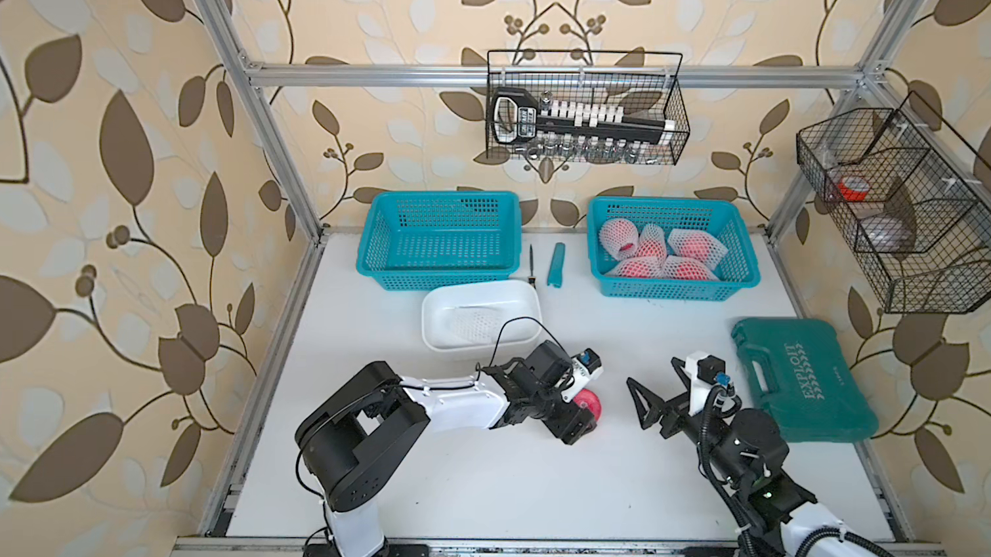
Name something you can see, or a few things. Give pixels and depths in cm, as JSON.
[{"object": "red tape roll", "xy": [854, 189], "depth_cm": 82.0}, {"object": "green tool case", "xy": [804, 380], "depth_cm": 90.4}, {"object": "black white tool set", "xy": [518, 114], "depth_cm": 84.7}, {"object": "teal knife sheath", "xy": [556, 269], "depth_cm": 115.6}, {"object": "back black wire basket", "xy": [552, 106], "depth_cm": 82.6}, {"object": "side black wire basket", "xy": [932, 230], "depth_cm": 74.5}]
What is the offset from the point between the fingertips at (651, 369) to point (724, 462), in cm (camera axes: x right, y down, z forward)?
6.7, 10.6, -12.7
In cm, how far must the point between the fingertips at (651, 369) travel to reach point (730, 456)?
18.9
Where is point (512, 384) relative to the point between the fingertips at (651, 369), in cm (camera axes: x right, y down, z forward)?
-23.0, 0.0, -11.1
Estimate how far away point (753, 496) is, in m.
0.64
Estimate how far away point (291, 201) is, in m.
1.17
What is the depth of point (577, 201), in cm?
119.1
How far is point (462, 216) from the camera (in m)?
1.20
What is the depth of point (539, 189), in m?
1.18
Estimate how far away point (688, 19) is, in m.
0.87
